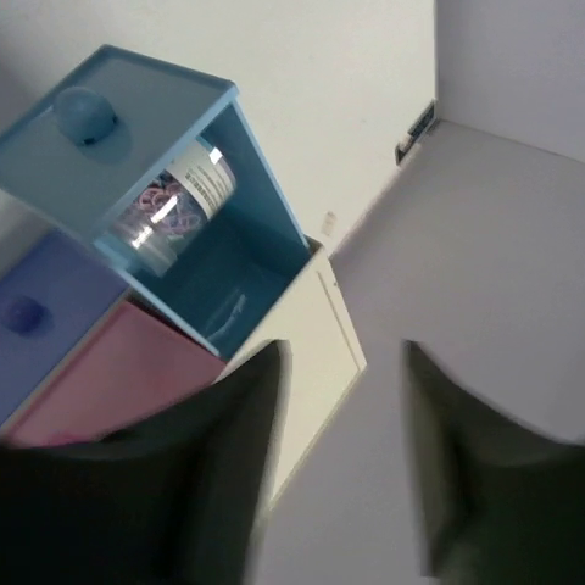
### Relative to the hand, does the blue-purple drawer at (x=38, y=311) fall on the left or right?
Left.

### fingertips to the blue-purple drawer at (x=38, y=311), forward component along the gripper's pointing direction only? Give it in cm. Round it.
About 8 cm.

